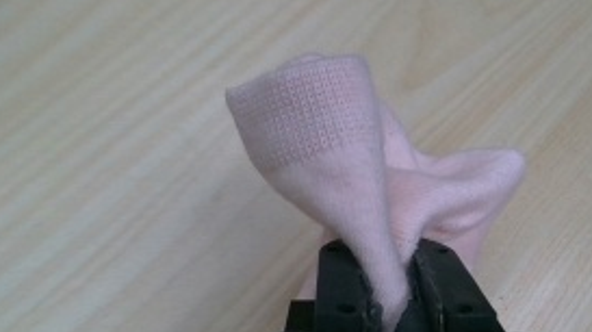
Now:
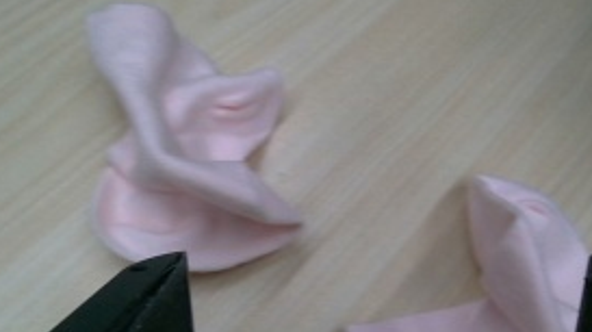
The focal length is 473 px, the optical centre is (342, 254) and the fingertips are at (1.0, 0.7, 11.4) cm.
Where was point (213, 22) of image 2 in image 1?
[404, 92]
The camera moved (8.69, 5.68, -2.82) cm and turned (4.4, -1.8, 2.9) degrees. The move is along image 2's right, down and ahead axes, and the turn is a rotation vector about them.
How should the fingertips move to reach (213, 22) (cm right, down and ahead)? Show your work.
In image 1: (404, 92)
Lens distortion: small
With the camera's turn undone = (404, 92) rotated by (-4.4, 1.8, -2.9) degrees = (410, 128)
Parallax in x = 410 − 213 = 197 px
Pixels from centre = 410 − 342 = 68 px
Depth = (focal length × move right − pixels from centre × move ahead) ÷ parallax = (473 × 8.69 − 68 × (-2.82)) ÷ 197 = (4110.37 − (-191.76)) ÷ 197 = 4302.13 ÷ 197 = 21.8 cm
Right of the camera = (x − centre x) × depth ÷ focal length = (213 − 342) × 21.8 ÷ 473 = -5.9 cm
Down from the camera = (y − centre y) × depth ÷ focal length = (22 − 254) × 21.8 ÷ 473 = -10.7 cm
From the fingertips = (right, down, depth) − fingertips = (-5.9, -10.7, 21.8) − (1.0, 0.7, 11.4) = (-6.9, -11.4, 10.4) cm
Between the fingers? no
